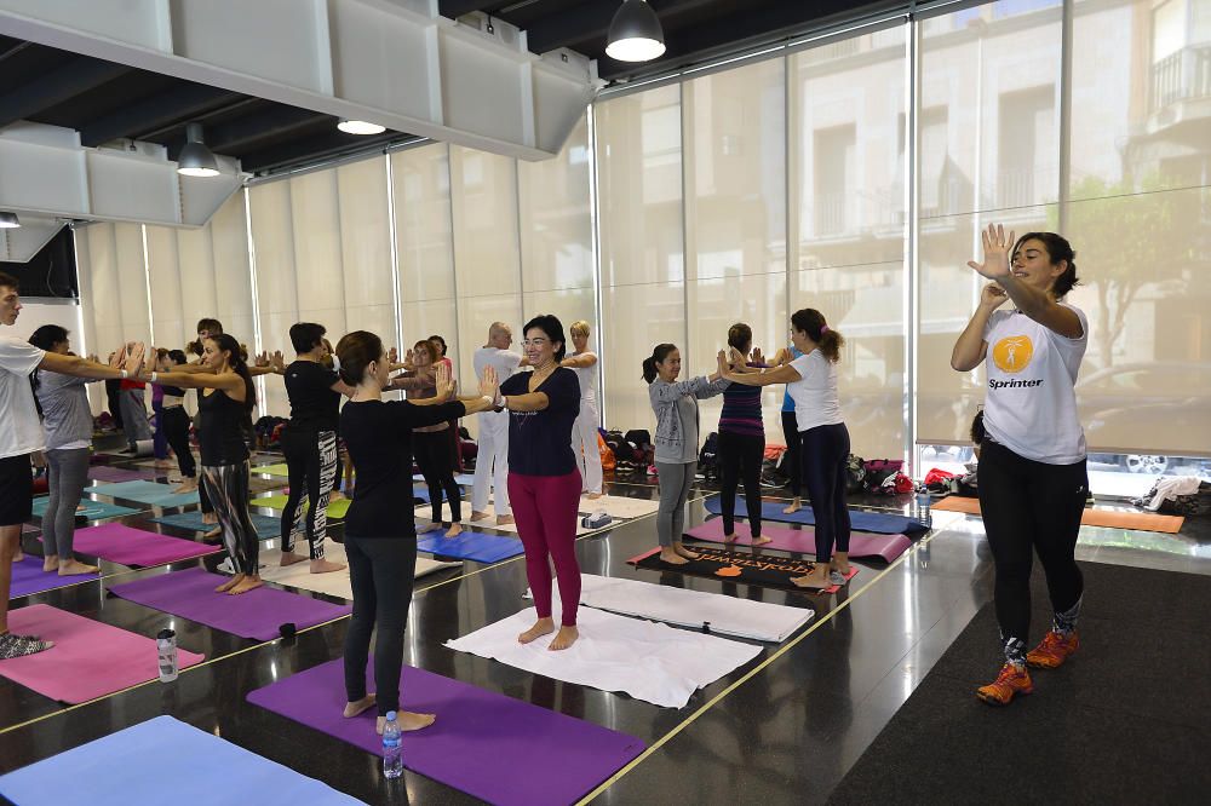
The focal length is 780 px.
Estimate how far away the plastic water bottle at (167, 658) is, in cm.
360.7
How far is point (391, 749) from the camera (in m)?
2.721
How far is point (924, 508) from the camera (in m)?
6.523
